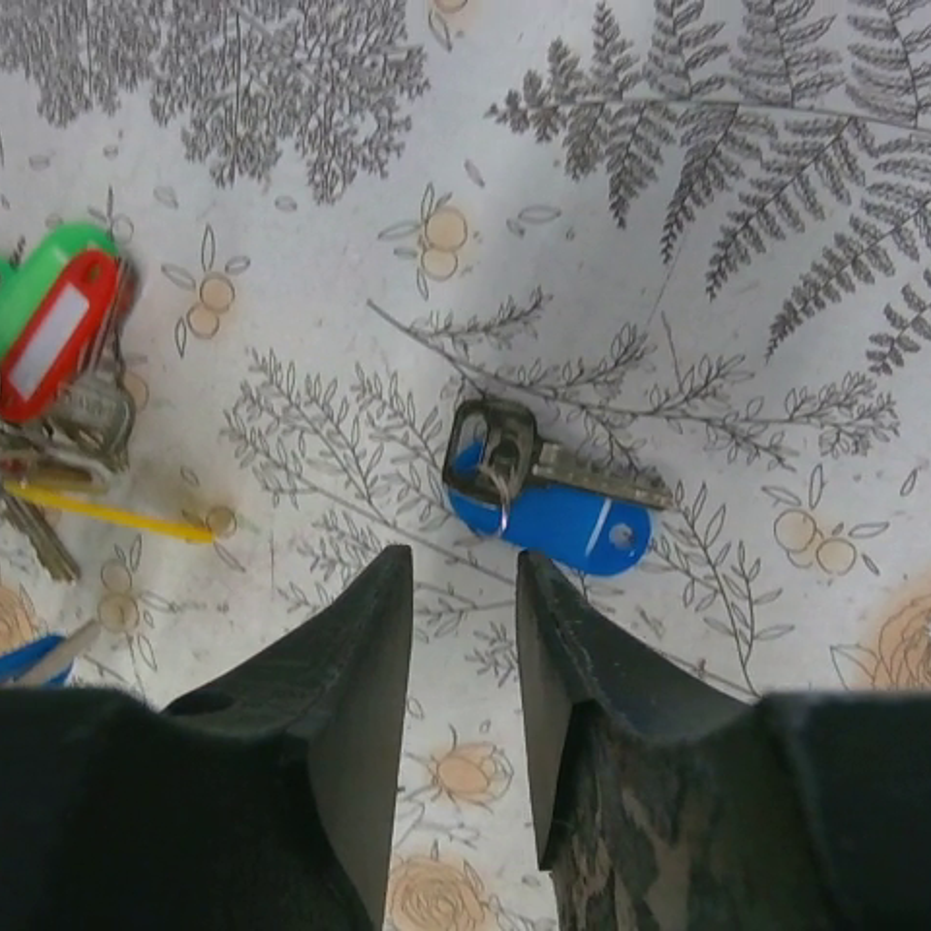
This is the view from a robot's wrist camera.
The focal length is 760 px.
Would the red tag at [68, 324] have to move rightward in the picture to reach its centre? yes
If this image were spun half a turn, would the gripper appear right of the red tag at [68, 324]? no
